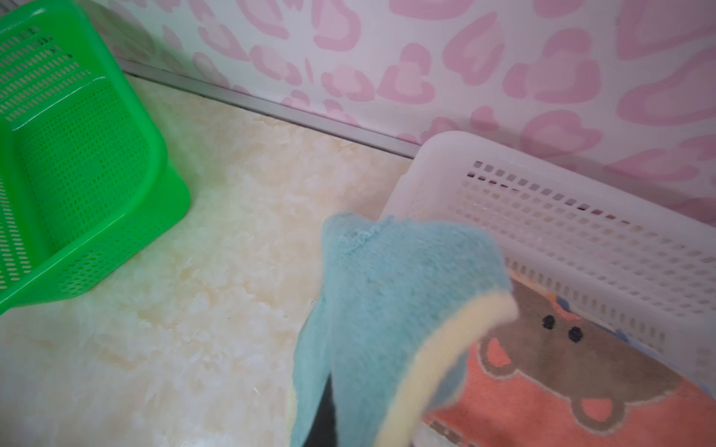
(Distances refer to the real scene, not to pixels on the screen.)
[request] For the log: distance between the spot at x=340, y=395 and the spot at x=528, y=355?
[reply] About 22.5 centimeters apart.
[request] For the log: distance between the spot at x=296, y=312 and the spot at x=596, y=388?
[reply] About 28.3 centimeters apart.
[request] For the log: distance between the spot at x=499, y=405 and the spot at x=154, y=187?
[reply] About 37.2 centimeters apart.
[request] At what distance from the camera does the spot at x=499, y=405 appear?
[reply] Close to 21.6 centimeters.
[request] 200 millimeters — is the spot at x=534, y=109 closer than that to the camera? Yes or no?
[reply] No.
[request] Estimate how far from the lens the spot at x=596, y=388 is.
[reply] That's 20.3 centimeters.
